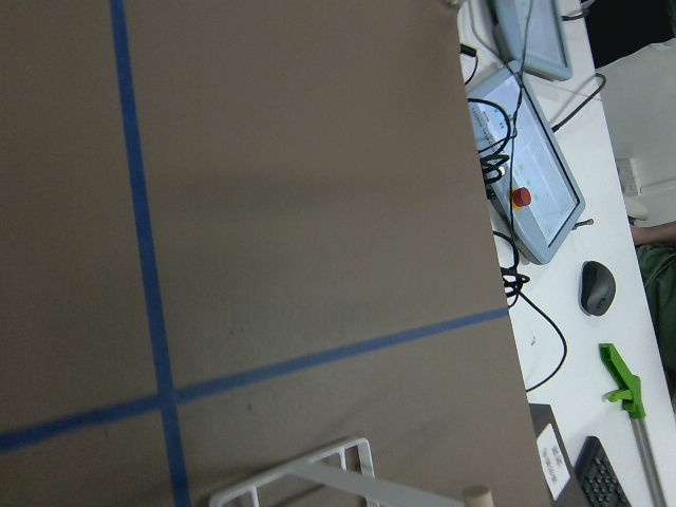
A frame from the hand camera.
(1) Guess how far the spot at pixel 24,56 is from the lens. In mm, please. A rough figure will do. Say it as you would aloud.
Solution: two hundred ninety-seven millimetres
(2) Guess how far the spot at pixel 294,244 is from the lens. In mm, please. A rough figure will do. Say it as you would aloud.
Solution: three hundred ninety-seven millimetres
(3) Guess how far the spot at pixel 71,374 is from the lens. In mm, please. A rough figure will do. Say it as you would aloud.
Solution: two hundred eighty-four millimetres
(4) Guess how far the spot at pixel 20,322 is from the lens. In mm, please. A rough figure will do. Say it as you would aloud.
Solution: two hundred seventy-three millimetres
(5) Guess how far the spot at pixel 438,130 is from the lens. In mm, please. A rough figure will do. Say it as you would aloud.
Solution: five hundred forty-three millimetres
(6) Guess how far the spot at pixel 125,386 is from the lens. In mm, please. A rough figure will do. Say it as you would aloud.
Solution: three hundred one millimetres
